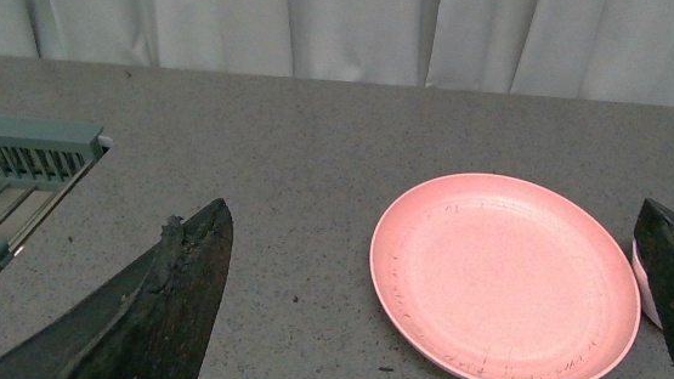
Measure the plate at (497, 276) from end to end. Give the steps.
Physical span ≈ 22.0 cm
Endpoints: (379, 221), (629, 346)
Apparent span = √((629 − 379)² + (346 − 221)²) = 280 px
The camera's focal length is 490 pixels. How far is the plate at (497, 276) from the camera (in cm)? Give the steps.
Depth = focal length × physical span / apparent span = 490 × 22.0 / 280 = 38.5 cm
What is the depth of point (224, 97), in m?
0.672
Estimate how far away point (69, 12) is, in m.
0.692
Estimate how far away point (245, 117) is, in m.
0.634
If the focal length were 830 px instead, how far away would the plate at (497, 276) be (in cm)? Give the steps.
Depth = focal length × physical span / apparent span = 830 × 22.0 / 280 = 65.2 cm
